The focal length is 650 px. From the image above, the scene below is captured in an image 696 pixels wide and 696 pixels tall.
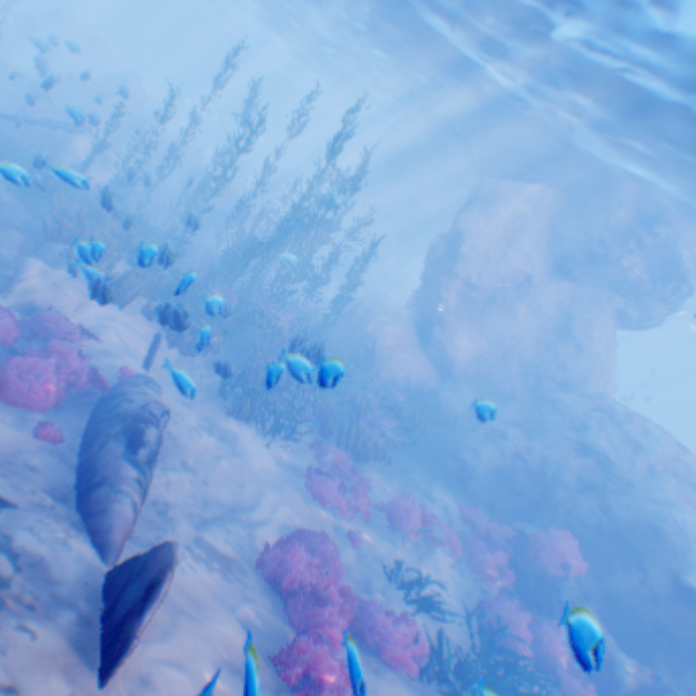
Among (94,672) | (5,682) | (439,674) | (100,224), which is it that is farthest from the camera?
(100,224)

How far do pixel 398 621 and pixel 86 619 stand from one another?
7924mm

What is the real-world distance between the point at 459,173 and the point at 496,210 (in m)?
11.5

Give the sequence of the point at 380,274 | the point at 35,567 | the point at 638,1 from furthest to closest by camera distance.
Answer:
1. the point at 380,274
2. the point at 638,1
3. the point at 35,567

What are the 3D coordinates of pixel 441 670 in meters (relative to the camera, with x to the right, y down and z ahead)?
(1.63, 5.80, 12.49)

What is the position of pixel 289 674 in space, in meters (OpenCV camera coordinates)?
(-0.76, 3.96, 8.25)

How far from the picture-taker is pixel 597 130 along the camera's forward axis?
22.9 metres

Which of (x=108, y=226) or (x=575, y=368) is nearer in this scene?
(x=108, y=226)

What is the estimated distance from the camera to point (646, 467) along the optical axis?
21.5 m

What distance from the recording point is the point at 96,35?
4253 cm

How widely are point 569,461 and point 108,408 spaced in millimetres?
14559

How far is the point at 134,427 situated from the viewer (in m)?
10.9

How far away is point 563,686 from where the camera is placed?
1499cm

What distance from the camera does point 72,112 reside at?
51.8 ft

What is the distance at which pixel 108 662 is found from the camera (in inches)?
201

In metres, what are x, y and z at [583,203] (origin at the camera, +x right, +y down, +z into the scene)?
(9.41, -5.95, 26.76)

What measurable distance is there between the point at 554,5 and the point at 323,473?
41.9ft

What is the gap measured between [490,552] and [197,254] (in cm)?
1513

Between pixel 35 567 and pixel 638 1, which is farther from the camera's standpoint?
pixel 638 1

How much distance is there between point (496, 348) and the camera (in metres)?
26.1

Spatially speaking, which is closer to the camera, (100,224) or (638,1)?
(638,1)

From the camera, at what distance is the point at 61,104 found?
115 feet

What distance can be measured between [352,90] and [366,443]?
4085cm
